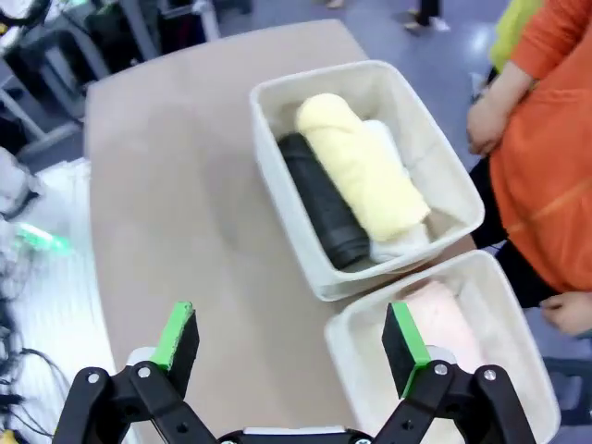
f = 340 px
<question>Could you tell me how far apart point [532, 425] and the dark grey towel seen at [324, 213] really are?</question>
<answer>approximately 407 mm</answer>
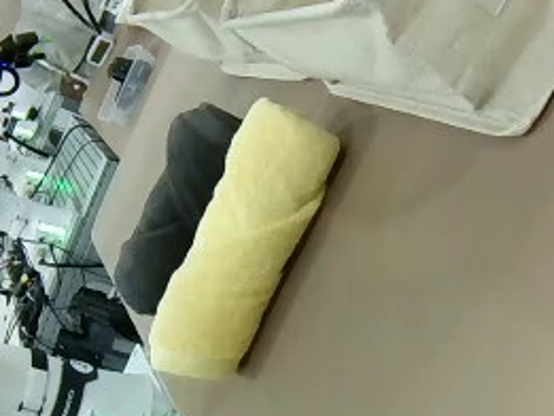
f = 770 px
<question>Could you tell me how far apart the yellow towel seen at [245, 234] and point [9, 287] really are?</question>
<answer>approximately 2142 mm</answer>
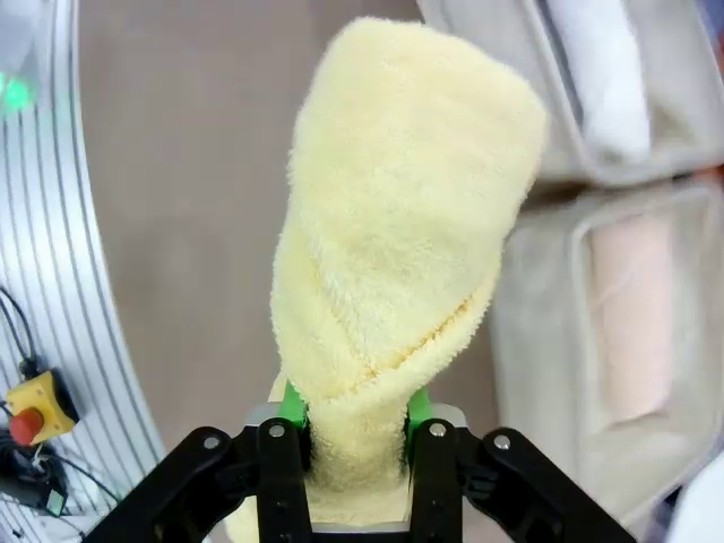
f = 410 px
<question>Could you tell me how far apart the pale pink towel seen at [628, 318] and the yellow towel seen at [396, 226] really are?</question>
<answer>approximately 318 mm</answer>
